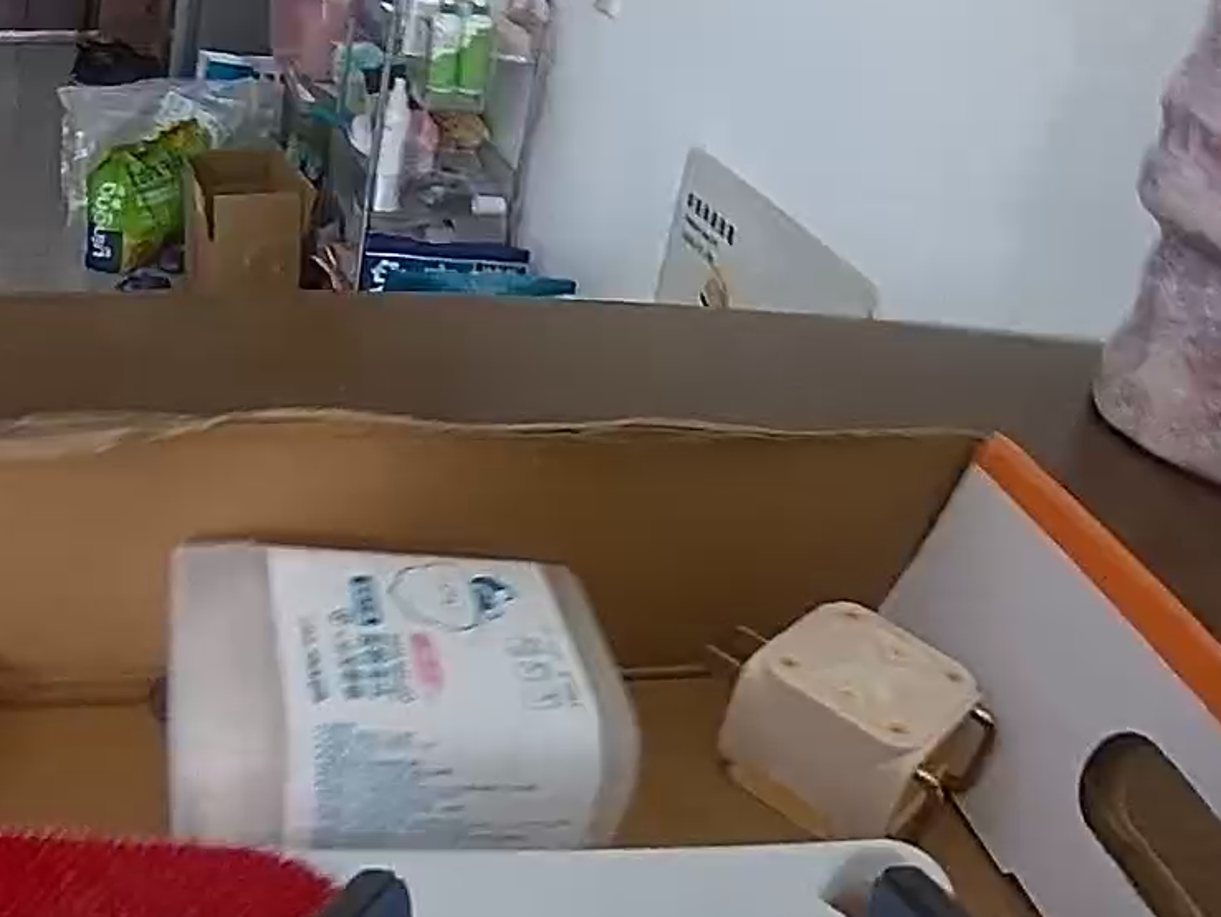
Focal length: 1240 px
Query: To end up at the cardboard box @ (255, 480), should the beige cube @ (851, 712) be nudged left or right?
Result: left
Query: i want the white packet @ (387, 704) where the cardboard box @ (255, 480) is. how far left/right, up/down and forward/back in camera terms? Measure in m.
Result: left: 0.032, up: 0.040, forward: 0.027
Query: To get to the cardboard box @ (255, 480), does the beige cube @ (851, 712) need to travel up or down in the frame?
Result: up
